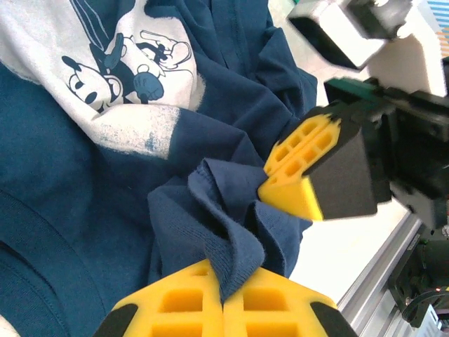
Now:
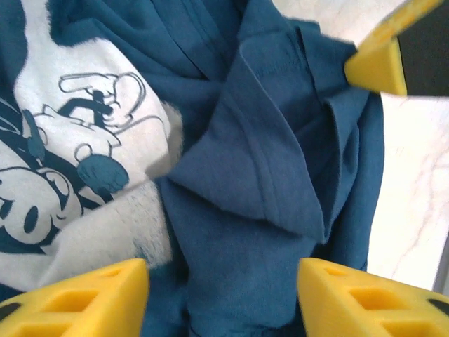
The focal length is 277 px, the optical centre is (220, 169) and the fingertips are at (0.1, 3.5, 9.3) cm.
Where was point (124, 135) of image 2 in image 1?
[169, 73]
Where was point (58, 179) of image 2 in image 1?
[115, 84]
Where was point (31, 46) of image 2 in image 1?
[135, 5]
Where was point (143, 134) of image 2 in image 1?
[180, 78]
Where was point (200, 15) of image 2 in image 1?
[239, 37]
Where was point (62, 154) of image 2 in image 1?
[130, 65]
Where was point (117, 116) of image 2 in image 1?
[168, 62]
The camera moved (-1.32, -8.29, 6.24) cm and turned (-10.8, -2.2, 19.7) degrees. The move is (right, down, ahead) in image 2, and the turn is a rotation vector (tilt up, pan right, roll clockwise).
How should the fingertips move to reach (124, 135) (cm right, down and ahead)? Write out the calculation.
Same point in image 1: (169, 73)
Lens distortion: small
With the camera's turn undone = (169, 73) rotated by (10.8, 2.2, -19.7) degrees = (135, 36)
Disparity in y = 36 - 135 = -99 px
Pixels from centre = 36 - 169 = -133 px
Depth = (focal length × move down - pixels from centre × move ahead) / disparity = (277 × (-8.29) - (-133) × 6.24) / (-99) = (-2296.33 - (-829.92)) / (-99) = -1466.41 / (-99) = 14.8 cm
Right of the camera = (x - centre x) × depth / focal length = (124 - 220) × 14.8 / 277 = -5.1 cm
Down from the camera = (y - centre y) × depth / focal length = (135 - 169) × 14.8 / 277 = -1.8 cm
From the fingertips = (right, down, depth) - fingertips = (-5.1, -1.8, 14.8) - (0.1, 3.5, 9.3) = (-5.2, -5.3, 5.5) cm
Between the fingers? no
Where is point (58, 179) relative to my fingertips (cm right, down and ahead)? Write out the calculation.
Same point in image 1: (115, 84)
Lens distortion: small
With the camera's turn undone = (115, 84) rotated by (10.8, 2.2, -19.7) degrees = (88, 68)
Disparity in y = 68 - 179 = -111 px
Pixels from centre = 68 - 169 = -101 px
Depth = (focal length × move down - pixels from centre × move ahead) / disparity = (277 × (-8.29) - (-101) × 6.24) / (-111) = (-2296.33 - (-630.24)) / (-111) = -1666.09 / (-111) = 15.0 cm
Right of the camera = (x - centre x) × depth / focal length = (58 - 220) × 15.0 / 277 = -8.8 cm
Down from the camera = (y - centre y) × depth / focal length = (179 - 169) × 15.0 / 277 = 0.5 cm
From the fingertips = (right, down, depth) - fingertips = (-8.8, 0.5, 15.0) - (0.1, 3.5, 9.3) = (-8.9, -3.0, 5.7) cm
Between the fingers? no
